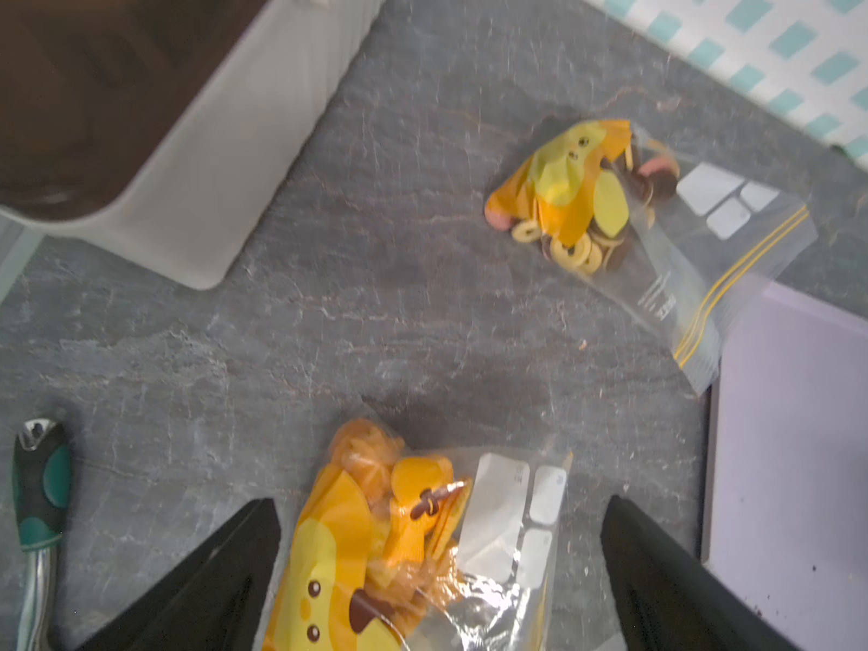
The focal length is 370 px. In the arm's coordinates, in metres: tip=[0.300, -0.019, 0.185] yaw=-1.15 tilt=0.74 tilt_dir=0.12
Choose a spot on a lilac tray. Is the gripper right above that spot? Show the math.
Lilac tray: at (823, 541)
Spot straight below the gripper: (381, 457)
Offset right in the image ≈ 0.398 m
Offset up in the image ≈ -0.086 m
Image right, in the arm's axes = (cos(yaw), sin(yaw)) = (cos(-1.15), sin(-1.15)) = (0.408, -0.913)
Image up, in the arm's axes = (-sin(yaw), cos(yaw)) = (0.913, 0.408)
Move = offset right × image right + offset up × image up = 0.398 × (0.408, -0.913) + (-0.086) × (0.913, 0.408) = (0.084, -0.398) m
Target = tip + move = (0.300, -0.019) + (0.084, -0.398) = (0.384, -0.417) m
Distance to move = √(0.084² + (-0.398)²) = 0.407 m
Lined up (within 0.02 m)? 0.407 ≥ 0.02, so no
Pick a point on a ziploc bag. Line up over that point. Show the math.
Ziploc bag: at (675, 234)
Spot straight below the gripper: (381, 457)
Offset right in the image ≈ 0.212 m
Offset up in the image ≈ 0.143 m
Image right, in the arm's axes = (cos(yaw), sin(yaw)) = (cos(-1.15), sin(-1.15)) = (0.408, -0.913)
Image up, in the arm's axes = (-sin(yaw), cos(yaw)) = (0.913, 0.408)
Move = offset right × image right + offset up × image up = 0.212 × (0.408, -0.913) + 0.143 × (0.913, 0.408) = (0.217, -0.135) m
Target = tip + move = (0.300, -0.019) + (0.217, -0.135) = (0.517, -0.154) m
Distance to move = √(0.217² + (-0.135)²) = 0.256 m
Already lined up (within 0.02 m)? 0.256 ≥ 0.02, so no
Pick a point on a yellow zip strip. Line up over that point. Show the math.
Yellow zip strip: at (802, 213)
Spot straight below the gripper: (381, 457)
Offset right in the image ≈ 0.299 m
Offset up in the image ≈ 0.154 m
Image right, in the arm's axes = (cos(yaw), sin(yaw)) = (cos(-1.15), sin(-1.15)) = (0.408, -0.913)
Image up, in the arm's axes = (-sin(yaw), cos(yaw)) = (0.913, 0.408)
Move = offset right × image right + offset up × image up = 0.299 × (0.408, -0.913) + 0.154 × (0.913, 0.408) = (0.263, -0.210) m
Target = tip + move = (0.300, -0.019) + (0.263, -0.210) = (0.563, -0.229) m
Distance to move = √(0.263² + (-0.210)²) = 0.337 m
Already lined up (within 0.02 m)? 0.337 ≥ 0.02, so no
